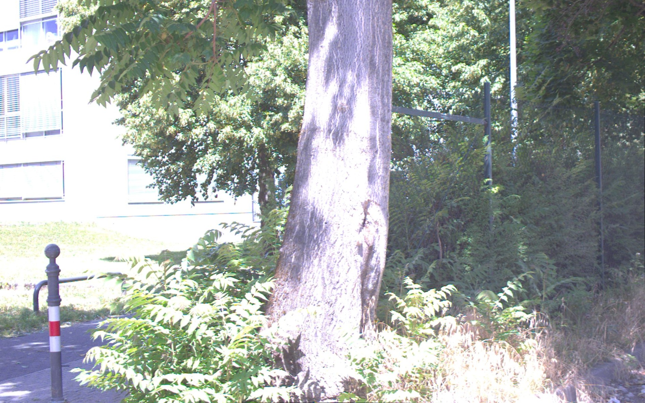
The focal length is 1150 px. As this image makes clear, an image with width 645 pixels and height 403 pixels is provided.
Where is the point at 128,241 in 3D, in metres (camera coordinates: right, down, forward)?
(-5.50, 1.26, 32.99)

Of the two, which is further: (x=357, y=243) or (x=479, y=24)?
(x=479, y=24)

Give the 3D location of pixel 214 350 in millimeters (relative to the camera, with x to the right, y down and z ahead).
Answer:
(-550, 790, 5974)

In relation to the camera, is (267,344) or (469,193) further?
(469,193)

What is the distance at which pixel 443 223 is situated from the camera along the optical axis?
8298 millimetres

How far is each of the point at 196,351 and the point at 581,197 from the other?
543cm

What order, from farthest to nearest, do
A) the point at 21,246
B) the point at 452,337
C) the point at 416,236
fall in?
the point at 21,246 → the point at 416,236 → the point at 452,337

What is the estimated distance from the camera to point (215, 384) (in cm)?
570

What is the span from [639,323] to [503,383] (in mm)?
3132

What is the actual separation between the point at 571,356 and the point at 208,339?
3346mm

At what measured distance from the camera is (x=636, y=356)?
849cm

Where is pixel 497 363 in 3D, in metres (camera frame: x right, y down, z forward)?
(1.02, 0.95, 6.63)

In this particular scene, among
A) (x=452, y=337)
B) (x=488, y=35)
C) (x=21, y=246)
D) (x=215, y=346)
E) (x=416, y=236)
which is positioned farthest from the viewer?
(x=21, y=246)

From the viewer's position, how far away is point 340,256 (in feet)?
19.7

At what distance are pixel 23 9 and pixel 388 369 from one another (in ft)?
118

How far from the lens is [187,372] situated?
5973 mm

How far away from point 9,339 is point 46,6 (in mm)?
30592

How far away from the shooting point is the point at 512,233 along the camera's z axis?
897 cm

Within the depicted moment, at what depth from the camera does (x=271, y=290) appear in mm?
6236

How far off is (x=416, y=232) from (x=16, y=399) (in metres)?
3.04

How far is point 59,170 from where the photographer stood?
3877 centimetres

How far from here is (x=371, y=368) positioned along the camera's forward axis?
5906 millimetres
